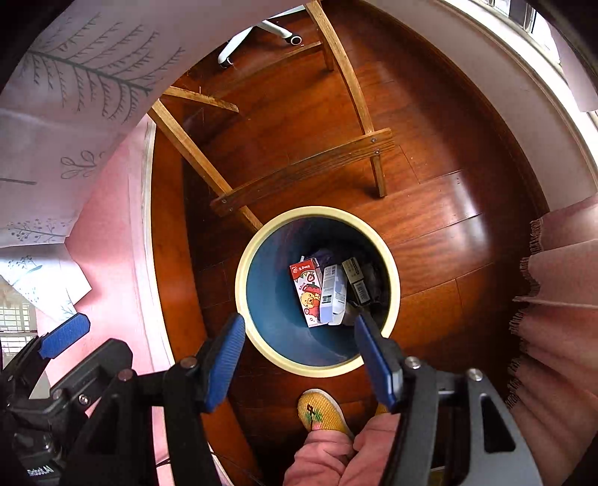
- Work out whether the polished wooden floor @ (430, 123) or the point at (313, 109) is the more distant one.
= point at (313, 109)
- hey which is further back, the point at (301, 116) or the point at (358, 378)
= point at (301, 116)
- How far back from the lens is the point at (293, 313) in mm? Leave out the unit.
= 465
- Q: distance between the point at (301, 116) and the polished wooden floor @ (430, 123) in mm? Leave out the unit.
= 389
- Checking: how far is the point at (122, 283) from my camera right now in mm? Leave out the unit.
= 312
- Let me know the depth of the point at (461, 193). Use mm. Leave out the unit.
= 443
